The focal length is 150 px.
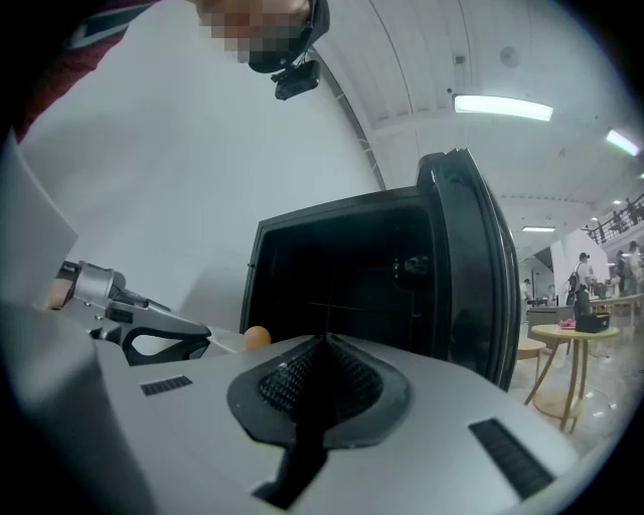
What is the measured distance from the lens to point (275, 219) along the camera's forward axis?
0.933ft

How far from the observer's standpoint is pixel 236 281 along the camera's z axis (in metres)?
0.47

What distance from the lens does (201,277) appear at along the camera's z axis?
38.0 centimetres

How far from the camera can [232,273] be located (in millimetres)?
464

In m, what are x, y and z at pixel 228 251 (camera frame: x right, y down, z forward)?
(-0.318, -0.011, 0.463)

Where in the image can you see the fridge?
(342, 271)

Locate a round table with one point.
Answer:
(574, 342)

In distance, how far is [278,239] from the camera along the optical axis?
0.32 m

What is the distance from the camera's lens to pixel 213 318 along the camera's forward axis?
0.39 metres

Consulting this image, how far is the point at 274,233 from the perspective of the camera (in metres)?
0.30

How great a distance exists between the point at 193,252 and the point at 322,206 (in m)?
0.42

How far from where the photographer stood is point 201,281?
37.8cm

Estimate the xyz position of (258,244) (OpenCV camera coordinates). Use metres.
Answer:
(-0.131, -0.021, 0.289)

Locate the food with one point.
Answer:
(256,338)

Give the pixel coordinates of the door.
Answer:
[469,263]
